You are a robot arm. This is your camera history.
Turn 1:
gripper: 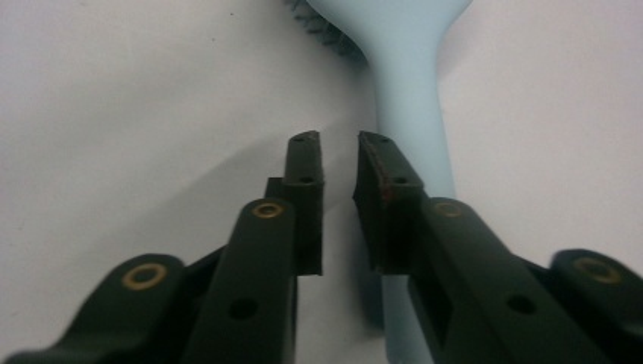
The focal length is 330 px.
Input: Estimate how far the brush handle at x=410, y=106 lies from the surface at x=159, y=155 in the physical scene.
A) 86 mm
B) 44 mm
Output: A) 86 mm
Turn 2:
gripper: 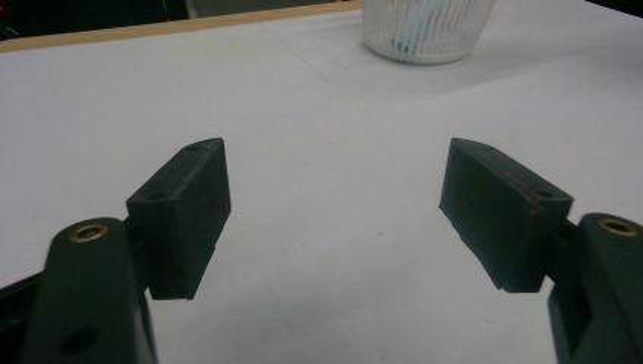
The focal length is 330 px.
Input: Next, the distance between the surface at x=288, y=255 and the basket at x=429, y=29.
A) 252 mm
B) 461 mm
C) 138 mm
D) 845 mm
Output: A) 252 mm
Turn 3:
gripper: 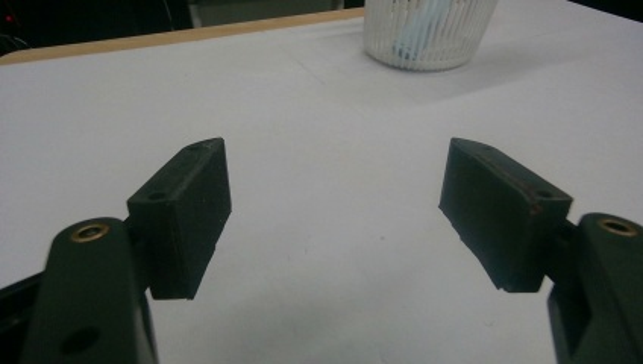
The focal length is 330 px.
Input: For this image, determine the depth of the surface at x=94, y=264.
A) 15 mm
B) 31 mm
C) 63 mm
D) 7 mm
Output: C) 63 mm
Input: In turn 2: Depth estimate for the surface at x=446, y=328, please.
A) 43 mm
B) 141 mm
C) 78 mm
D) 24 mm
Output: B) 141 mm
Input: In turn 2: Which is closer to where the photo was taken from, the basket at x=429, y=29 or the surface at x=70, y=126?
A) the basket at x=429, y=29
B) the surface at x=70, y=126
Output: B) the surface at x=70, y=126
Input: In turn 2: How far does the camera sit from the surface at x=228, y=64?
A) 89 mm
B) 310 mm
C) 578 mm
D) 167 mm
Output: B) 310 mm
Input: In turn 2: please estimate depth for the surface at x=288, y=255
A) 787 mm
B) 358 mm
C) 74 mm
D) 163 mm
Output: D) 163 mm
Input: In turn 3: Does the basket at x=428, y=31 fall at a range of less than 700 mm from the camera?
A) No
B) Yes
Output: B) Yes
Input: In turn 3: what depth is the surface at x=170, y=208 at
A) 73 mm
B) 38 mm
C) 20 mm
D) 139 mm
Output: A) 73 mm
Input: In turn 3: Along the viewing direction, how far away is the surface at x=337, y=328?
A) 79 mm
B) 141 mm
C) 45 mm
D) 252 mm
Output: B) 141 mm
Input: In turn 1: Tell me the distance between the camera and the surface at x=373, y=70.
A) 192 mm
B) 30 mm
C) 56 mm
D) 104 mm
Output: D) 104 mm
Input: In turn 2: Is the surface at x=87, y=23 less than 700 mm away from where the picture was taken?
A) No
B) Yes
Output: A) No
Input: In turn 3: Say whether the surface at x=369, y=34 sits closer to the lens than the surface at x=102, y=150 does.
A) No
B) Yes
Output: A) No
